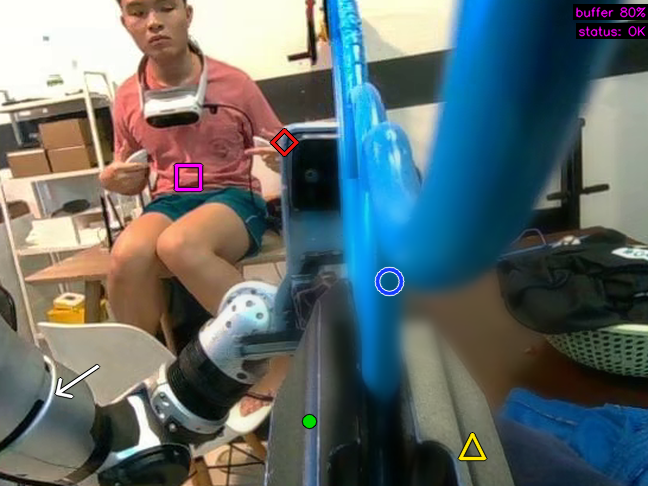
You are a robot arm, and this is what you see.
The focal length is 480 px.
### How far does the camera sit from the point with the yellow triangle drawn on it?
65 mm

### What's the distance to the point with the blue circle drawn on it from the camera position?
65 mm

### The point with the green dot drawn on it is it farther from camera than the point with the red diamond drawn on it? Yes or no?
No

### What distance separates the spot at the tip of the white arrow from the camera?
294 mm

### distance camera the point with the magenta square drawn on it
1212 mm

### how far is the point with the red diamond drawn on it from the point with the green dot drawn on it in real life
217 mm

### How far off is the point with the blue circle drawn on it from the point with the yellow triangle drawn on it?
25 mm

